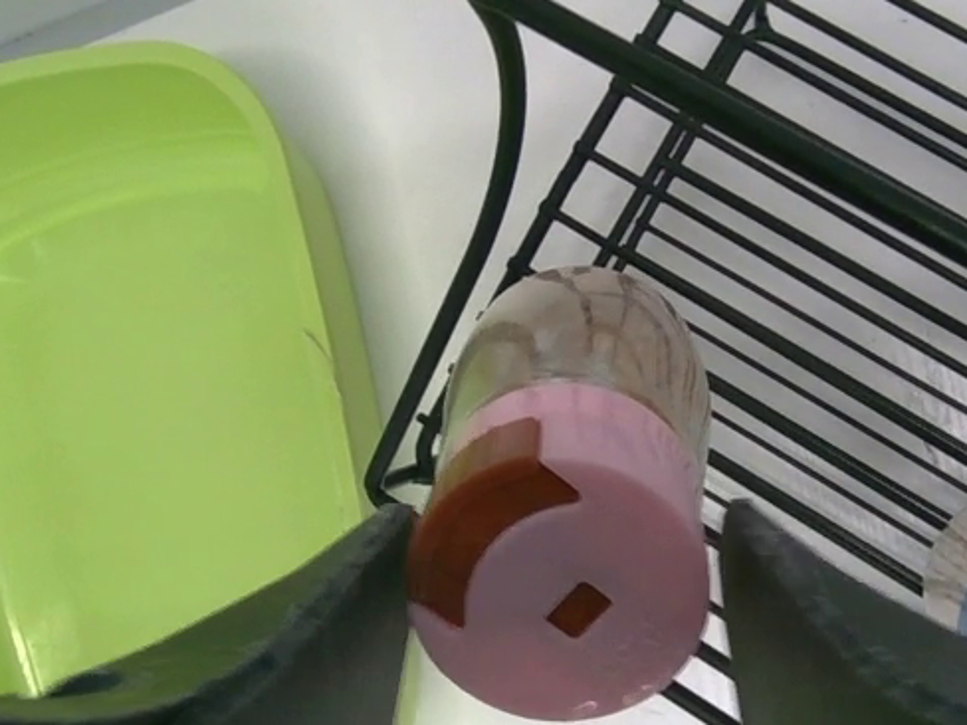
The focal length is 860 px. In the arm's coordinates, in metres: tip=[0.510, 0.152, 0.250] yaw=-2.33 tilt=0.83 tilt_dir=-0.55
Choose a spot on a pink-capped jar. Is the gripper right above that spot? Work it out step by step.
Pink-capped jar: at (565, 587)
Where the gripper would land: (568, 517)
Offset right in the image ≈ 0.006 m
Offset up in the image ≈ -0.006 m
Image right, in the arm's axes = (cos(yaw), sin(yaw)) = (cos(-2.33), sin(-2.33)) = (-0.688, -0.725)
Image up, in the arm's axes = (-sin(yaw), cos(yaw)) = (0.725, -0.688)
Move = offset right * image right + offset up * image up = 0.006 * (-0.688, -0.725) + (-0.006) * (0.725, -0.688) = (-0.008, 0.000) m
Goal = tip + move = (0.510, 0.152) + (-0.008, 0.000) = (0.502, 0.152) m
Distance to move = sqrt((-0.008)^2 + 0.000^2) = 0.008 m
Lined up (within 0.02 m)? 0.008 < 0.02, so yes
